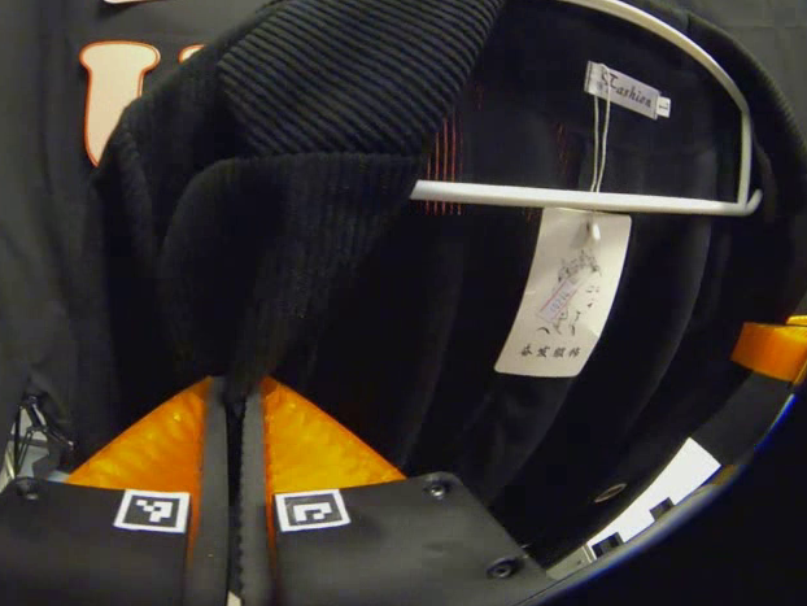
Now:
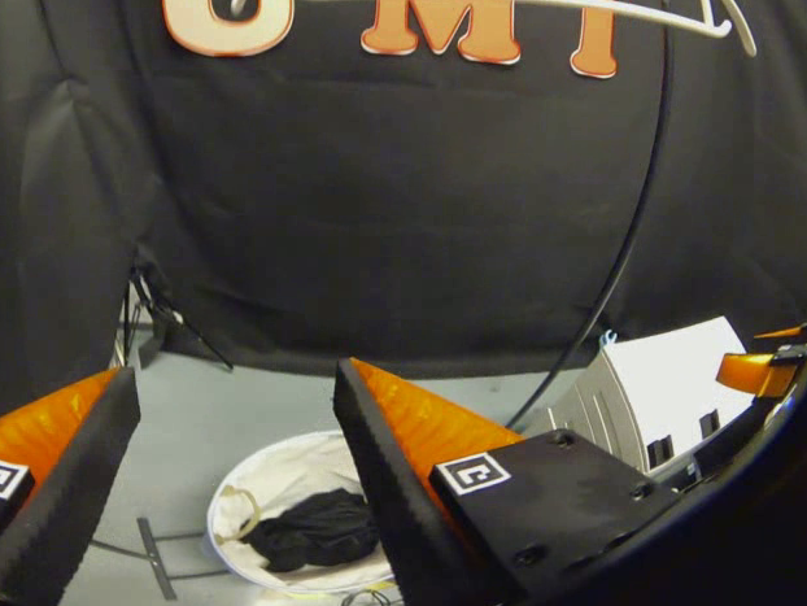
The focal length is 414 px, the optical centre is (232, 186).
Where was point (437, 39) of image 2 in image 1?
hidden
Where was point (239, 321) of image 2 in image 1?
hidden
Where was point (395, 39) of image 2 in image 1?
hidden
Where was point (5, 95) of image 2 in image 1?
out of view
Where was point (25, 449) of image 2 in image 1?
on the gripper
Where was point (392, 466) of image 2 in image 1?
on the gripper
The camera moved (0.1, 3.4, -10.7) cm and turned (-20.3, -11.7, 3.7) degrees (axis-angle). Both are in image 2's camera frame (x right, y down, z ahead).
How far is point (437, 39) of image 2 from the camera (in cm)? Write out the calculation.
In image 1: hidden, so can't triangulate
Depth ≈ 78.7 cm
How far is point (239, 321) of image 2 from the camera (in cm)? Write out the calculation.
In image 1: hidden, so can't triangulate
Depth ≈ 122.5 cm
